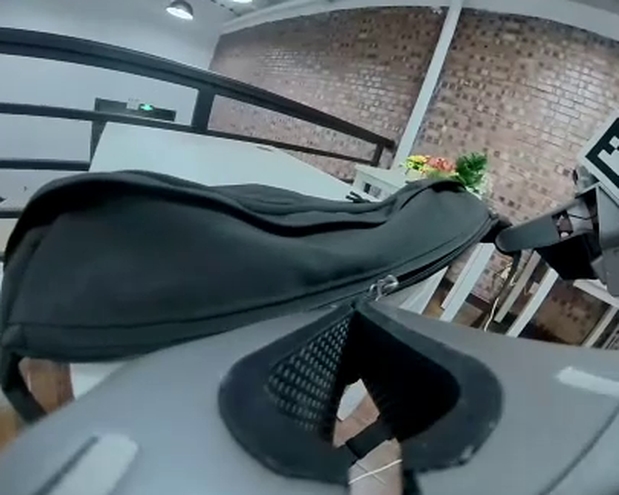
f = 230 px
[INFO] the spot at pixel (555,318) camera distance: 1.1m
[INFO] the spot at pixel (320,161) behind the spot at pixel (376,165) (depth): 0.7m
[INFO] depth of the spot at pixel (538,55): 0.8m
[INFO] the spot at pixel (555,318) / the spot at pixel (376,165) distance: 1.9m
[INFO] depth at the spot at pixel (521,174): 1.1m
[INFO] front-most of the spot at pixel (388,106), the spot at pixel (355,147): the spot at pixel (388,106)
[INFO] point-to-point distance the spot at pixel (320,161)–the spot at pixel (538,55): 2.3m
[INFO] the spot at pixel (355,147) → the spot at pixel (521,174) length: 1.5m
